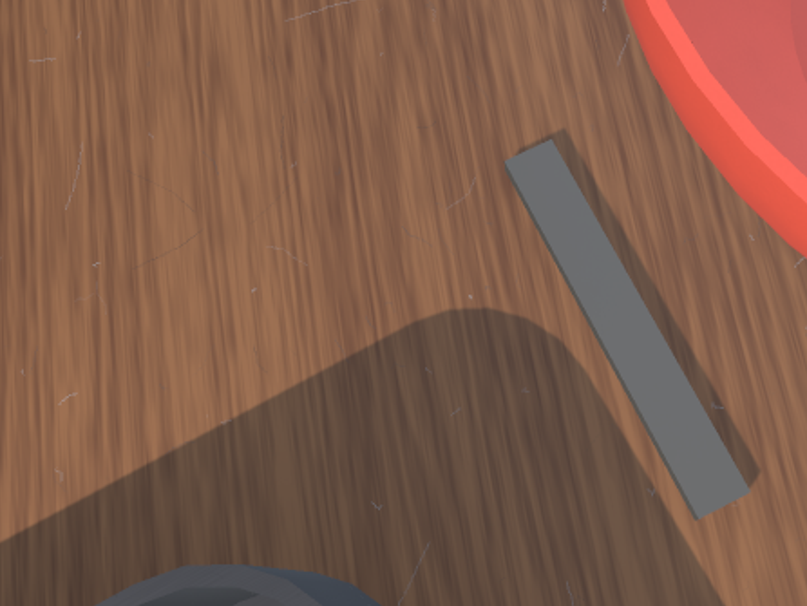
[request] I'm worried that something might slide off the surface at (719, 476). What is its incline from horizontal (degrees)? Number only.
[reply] 0
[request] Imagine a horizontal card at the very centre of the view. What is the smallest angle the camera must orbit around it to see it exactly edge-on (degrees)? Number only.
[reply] 72
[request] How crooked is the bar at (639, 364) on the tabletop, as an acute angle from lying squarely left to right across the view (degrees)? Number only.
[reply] 65
